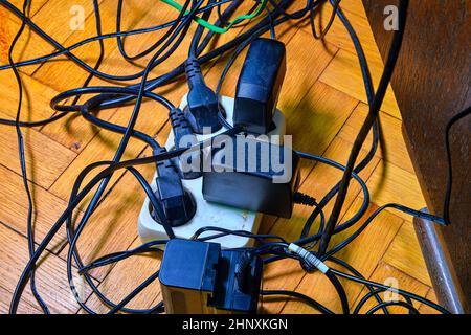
How wide is the silver cable connector located at x=308, y=258 from the gripper's point of view?
1.0cm
Could you tell me how far apart the silver cable connector located at x=308, y=258 and the black rectangular adapter located at x=208, y=278 really are?
12.0cm
What's the biggest dimension of the black rectangular adapter located at x=208, y=278?
9.9cm
Compute the real length of the silver cable connector located at x=308, y=258.
4.8cm
